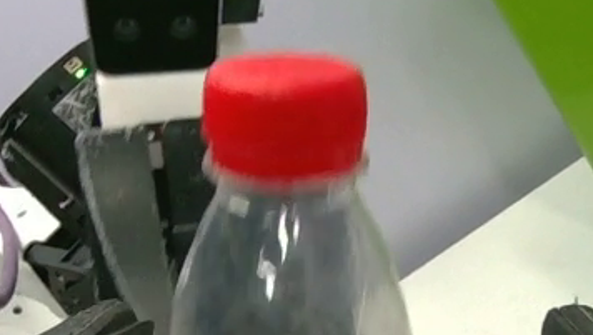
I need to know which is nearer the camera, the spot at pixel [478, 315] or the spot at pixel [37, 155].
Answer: the spot at pixel [37, 155]
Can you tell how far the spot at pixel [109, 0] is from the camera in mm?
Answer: 227 mm
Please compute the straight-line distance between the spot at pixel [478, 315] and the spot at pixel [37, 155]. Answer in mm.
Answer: 485 mm
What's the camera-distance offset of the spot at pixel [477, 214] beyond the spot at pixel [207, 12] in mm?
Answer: 606 mm
